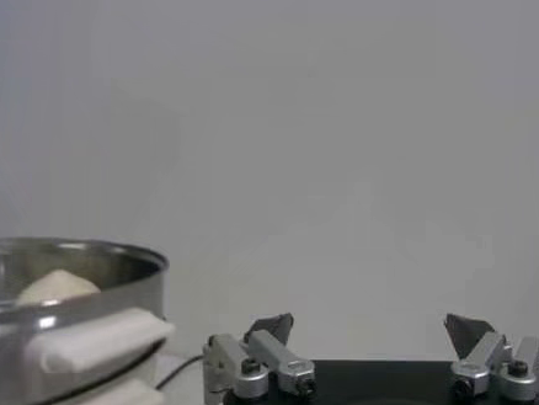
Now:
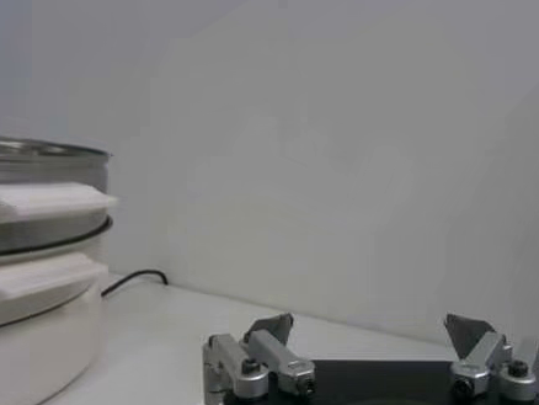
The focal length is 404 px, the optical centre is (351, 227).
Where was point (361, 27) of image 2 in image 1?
[414, 107]
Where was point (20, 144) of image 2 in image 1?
[83, 245]
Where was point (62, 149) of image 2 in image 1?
[123, 249]
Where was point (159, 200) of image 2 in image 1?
[213, 281]
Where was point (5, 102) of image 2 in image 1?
[74, 188]
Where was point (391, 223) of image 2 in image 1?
[455, 309]
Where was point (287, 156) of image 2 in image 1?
[341, 238]
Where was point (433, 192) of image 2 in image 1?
[501, 277]
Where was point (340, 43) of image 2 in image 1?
[393, 123]
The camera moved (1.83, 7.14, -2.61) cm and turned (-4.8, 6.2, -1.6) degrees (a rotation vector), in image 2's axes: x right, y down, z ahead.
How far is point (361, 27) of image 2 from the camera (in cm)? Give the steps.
Match in image 1: (414, 107)
Lens distortion: small
With the camera's turn undone = (414, 107) rotated by (4.8, -6.2, 1.6) degrees = (375, 72)
Parallax in y = 72 - 27 = 45 px
Pixels from centre = 72 - 227 = -155 px
Depth = (focal length × move down - pixels from centre × move ahead) / parallax = (404 × 7.14 - (-155) × (-2.61)) / 45 = (2884.56 - 404.55) / 45 = 2480.01 / 45 = 55.1 cm
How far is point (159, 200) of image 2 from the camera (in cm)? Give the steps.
Match in image 1: (213, 281)
Lens distortion: small
With the camera's turn undone = (213, 281) rotated by (4.8, -6.2, 1.6) degrees = (162, 244)
Parallax in y = 244 - 200 = 44 px
Pixels from centre = 244 - 227 = 17 px
Depth = (focal length × move down - pixels from centre × move ahead) / parallax = (404 × 7.14 - 17 × (-2.61)) / 44 = (2884.56 - (-44.37)) / 44 = 2928.93 / 44 = 66.6 cm
